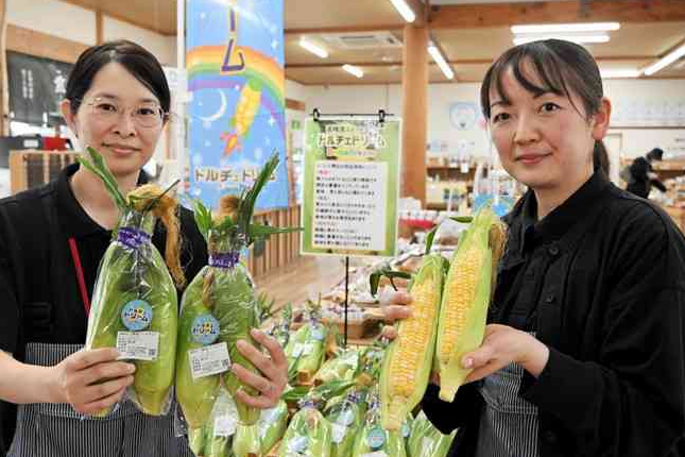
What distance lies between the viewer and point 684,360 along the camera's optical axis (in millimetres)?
1112

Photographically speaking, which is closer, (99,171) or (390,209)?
(99,171)

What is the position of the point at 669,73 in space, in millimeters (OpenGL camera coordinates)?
(8099, 3831, -16400)

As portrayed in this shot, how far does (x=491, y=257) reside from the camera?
1.20 m

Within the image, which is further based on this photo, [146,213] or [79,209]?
[79,209]

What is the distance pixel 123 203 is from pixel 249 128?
1.88 metres

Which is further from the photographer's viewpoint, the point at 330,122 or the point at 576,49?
the point at 330,122

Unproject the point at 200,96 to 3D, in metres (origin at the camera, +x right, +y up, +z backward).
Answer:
(-0.64, 0.59, -2.91)

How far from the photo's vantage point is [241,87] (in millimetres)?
2931

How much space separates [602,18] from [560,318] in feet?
30.3

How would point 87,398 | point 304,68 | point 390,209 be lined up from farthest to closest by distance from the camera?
point 304,68
point 390,209
point 87,398

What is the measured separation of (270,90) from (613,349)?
2.26 metres

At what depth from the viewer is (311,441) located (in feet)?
6.60

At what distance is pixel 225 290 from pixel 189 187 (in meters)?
1.85

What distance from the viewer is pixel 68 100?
1412 mm

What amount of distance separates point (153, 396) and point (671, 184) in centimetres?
1479

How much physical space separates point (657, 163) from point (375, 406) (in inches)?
579

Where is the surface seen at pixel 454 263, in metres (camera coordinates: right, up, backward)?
(0.20, -0.06, -1.18)

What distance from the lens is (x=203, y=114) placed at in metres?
2.92

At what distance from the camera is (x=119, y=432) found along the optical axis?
4.44 ft

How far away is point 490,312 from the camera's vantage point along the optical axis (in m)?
1.32

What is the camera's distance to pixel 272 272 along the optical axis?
31.9ft

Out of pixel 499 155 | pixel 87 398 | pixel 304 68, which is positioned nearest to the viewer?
pixel 87 398
